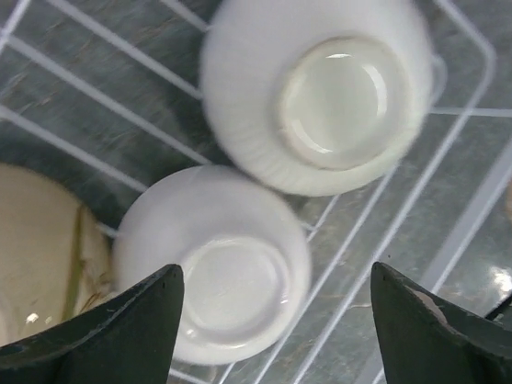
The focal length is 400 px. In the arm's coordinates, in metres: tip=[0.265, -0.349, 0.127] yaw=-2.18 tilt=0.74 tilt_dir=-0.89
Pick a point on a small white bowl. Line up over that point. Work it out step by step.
Small white bowl: at (207, 222)
Where the gripper would land: (255, 246)
Gap right in the image ≈ -0.022 m
Gap up in the image ≈ 0.012 m
Image right, in the arm's axes = (cos(yaw), sin(yaw)) = (cos(-2.18), sin(-2.18)) = (-0.572, -0.820)
Image up, in the arm's axes = (-sin(yaw), cos(yaw)) = (0.820, -0.572)
Move = gap right * image right + gap up * image up = -0.022 * (-0.572, -0.820) + 0.012 * (0.820, -0.572) = (0.022, 0.011) m
Goal = tip + move = (0.265, -0.349) + (0.022, 0.011) = (0.287, -0.338) m
Distance to move = sqrt(0.022^2 + 0.011^2) = 0.025 m
Lined up already (within 0.02 m)? 0.025 >= 0.02, so no
